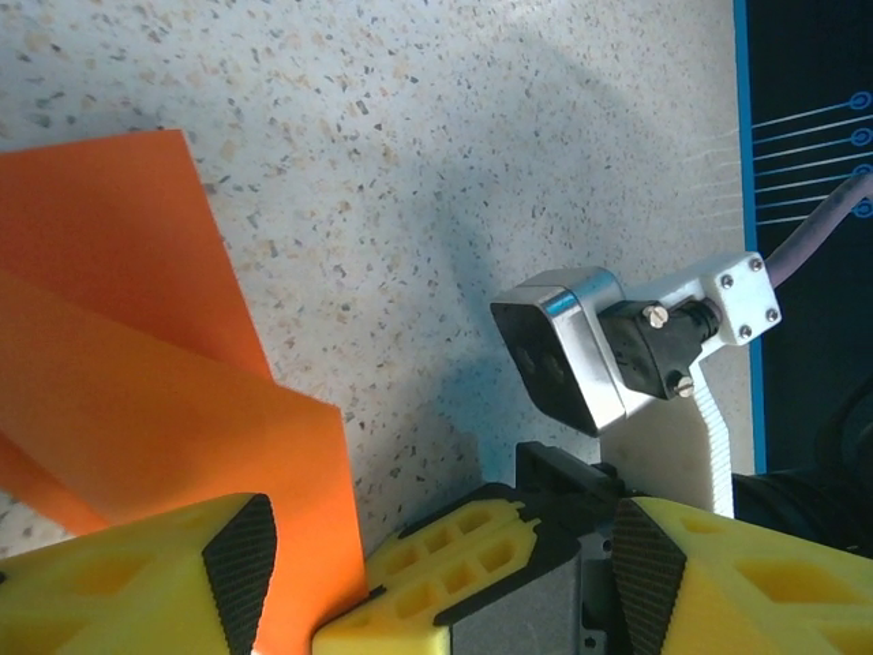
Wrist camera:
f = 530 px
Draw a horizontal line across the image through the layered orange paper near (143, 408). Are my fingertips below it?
Yes
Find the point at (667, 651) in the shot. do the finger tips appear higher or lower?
Higher
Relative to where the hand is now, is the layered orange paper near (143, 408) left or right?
Left
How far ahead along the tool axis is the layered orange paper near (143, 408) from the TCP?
1.8 centimeters
